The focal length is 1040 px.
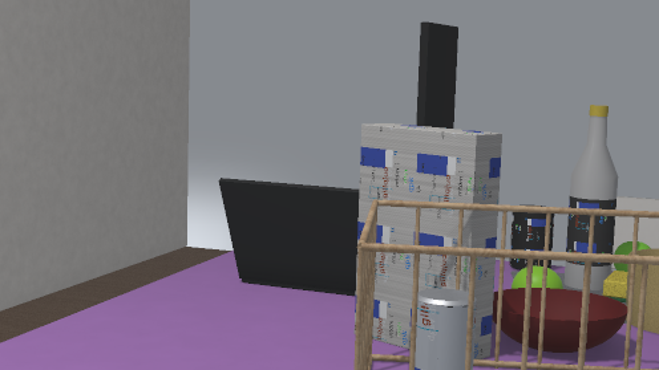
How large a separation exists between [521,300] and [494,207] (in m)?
0.263

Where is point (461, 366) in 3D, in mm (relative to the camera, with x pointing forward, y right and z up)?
(1085, 138, -190)

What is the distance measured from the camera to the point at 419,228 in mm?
1245

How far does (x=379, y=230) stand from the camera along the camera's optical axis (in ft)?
4.424

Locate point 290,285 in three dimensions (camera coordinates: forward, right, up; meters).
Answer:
(1.650, -0.062, -0.160)

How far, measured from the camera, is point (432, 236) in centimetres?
128.9

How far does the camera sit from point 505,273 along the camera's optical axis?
5.963ft

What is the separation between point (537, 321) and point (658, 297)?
9.70 inches

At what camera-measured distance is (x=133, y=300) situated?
154.4cm

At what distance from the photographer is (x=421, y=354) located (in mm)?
1090

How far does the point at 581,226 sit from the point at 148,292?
2.309 feet

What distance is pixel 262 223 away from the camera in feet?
5.259

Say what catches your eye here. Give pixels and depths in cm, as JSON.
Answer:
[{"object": "laptop", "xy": [294, 234], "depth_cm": 159.1}, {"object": "bowl", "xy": [560, 308], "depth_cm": 144.5}, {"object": "can", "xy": [441, 350], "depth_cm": 107.8}]

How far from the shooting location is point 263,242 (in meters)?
1.622

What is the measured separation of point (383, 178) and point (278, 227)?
306 millimetres
